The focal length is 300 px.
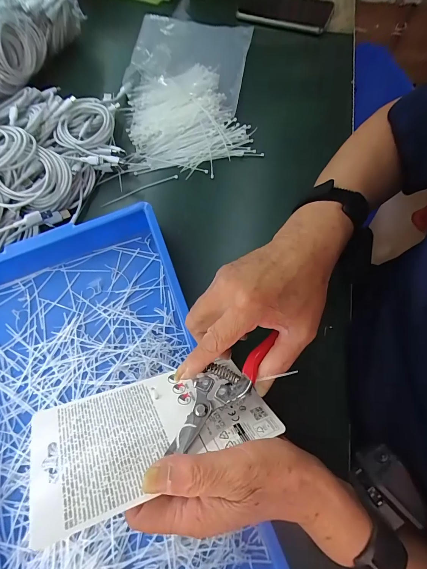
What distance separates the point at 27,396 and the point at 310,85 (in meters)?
0.684

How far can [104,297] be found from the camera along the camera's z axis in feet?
1.248

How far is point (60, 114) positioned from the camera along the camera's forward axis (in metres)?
0.420

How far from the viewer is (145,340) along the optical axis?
0.358 metres

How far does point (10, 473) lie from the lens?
0.319m

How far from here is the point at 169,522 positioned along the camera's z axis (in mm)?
197

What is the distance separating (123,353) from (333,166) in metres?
0.321

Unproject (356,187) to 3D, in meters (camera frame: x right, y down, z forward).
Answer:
(0.159, -0.107, 0.335)

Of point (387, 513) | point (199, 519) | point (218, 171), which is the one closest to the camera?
point (199, 519)

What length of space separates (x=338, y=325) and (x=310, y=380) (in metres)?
0.073

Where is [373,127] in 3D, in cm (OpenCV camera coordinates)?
(17.7, -17.4, 33.4)

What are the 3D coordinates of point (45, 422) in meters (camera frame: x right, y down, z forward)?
(-0.131, 0.108, 0.236)

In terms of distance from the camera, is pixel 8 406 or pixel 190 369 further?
pixel 8 406

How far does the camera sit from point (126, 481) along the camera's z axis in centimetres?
20.3

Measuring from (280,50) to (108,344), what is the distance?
0.510 m

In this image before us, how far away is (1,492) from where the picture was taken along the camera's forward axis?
31.4 centimetres

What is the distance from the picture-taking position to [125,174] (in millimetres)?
454

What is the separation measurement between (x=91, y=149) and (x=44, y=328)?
0.246 m

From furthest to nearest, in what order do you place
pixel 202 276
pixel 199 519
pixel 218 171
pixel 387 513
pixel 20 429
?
pixel 202 276
pixel 218 171
pixel 20 429
pixel 387 513
pixel 199 519

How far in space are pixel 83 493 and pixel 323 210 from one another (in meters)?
0.293

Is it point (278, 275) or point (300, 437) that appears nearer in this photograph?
point (278, 275)

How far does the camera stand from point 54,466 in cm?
20.7

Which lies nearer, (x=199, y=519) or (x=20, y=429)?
(x=199, y=519)
